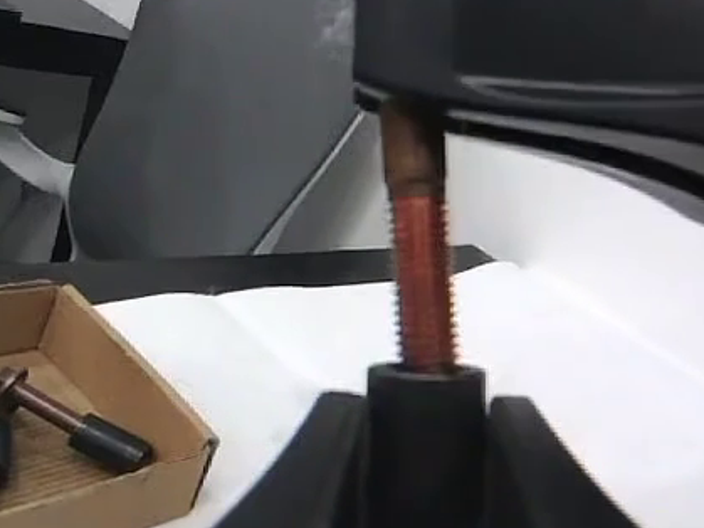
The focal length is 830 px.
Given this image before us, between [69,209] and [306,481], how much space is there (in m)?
1.233

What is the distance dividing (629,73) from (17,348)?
438 millimetres

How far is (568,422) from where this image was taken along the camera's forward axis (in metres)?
0.586

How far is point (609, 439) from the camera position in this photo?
580mm

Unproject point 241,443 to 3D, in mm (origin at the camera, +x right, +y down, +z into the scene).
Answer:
(-60, 97, 461)

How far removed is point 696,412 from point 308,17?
613 millimetres

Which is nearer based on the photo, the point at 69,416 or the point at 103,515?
the point at 103,515

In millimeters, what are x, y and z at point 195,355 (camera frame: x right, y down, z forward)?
(-97, 57, 530)

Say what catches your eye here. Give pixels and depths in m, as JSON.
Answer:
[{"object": "black sleeve", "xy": [425, 513], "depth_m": 0.109}, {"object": "copper bolt", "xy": [417, 263], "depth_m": 0.117}, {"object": "cardboard box", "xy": [79, 347], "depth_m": 0.464}]

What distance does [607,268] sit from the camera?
801mm

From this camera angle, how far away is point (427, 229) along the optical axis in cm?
11.8

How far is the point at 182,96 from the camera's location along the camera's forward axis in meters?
1.094

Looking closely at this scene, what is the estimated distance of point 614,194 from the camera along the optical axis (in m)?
0.792

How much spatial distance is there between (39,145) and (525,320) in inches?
34.84

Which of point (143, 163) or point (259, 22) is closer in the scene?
point (259, 22)

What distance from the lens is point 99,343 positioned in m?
0.452

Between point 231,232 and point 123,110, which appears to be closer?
point 231,232

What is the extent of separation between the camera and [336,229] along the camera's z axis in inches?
43.00
